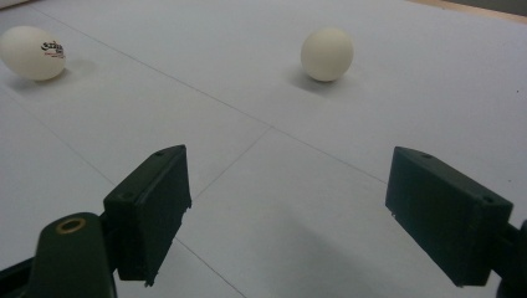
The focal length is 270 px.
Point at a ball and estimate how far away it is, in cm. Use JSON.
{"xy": [31, 51], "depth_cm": 19.6}
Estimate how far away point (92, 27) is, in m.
0.288
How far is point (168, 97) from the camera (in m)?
0.205
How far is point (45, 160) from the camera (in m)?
0.162
